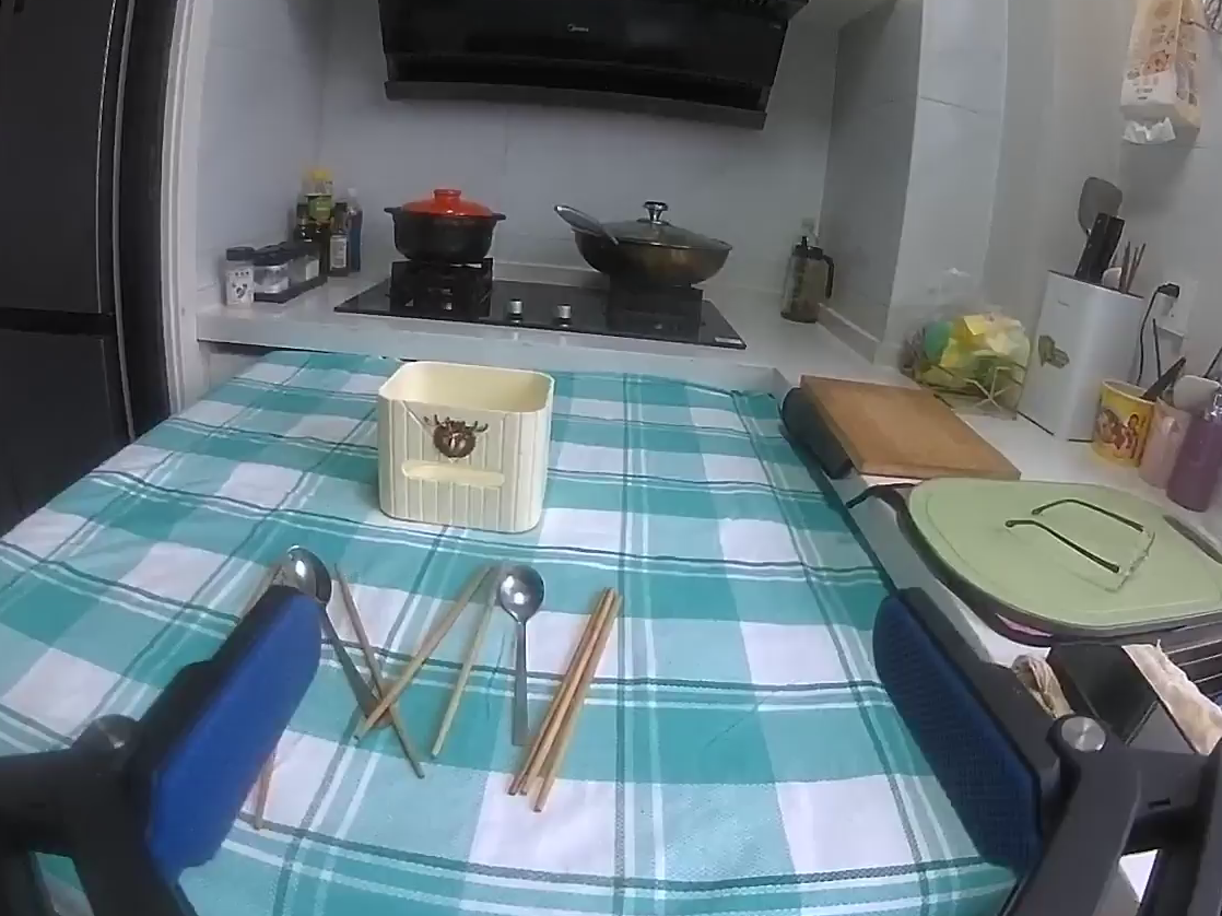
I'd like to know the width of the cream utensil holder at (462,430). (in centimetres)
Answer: 15.9
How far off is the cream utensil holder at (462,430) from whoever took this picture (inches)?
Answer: 23.4
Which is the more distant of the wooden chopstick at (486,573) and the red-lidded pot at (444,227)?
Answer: red-lidded pot
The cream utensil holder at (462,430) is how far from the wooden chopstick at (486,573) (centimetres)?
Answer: 12.9
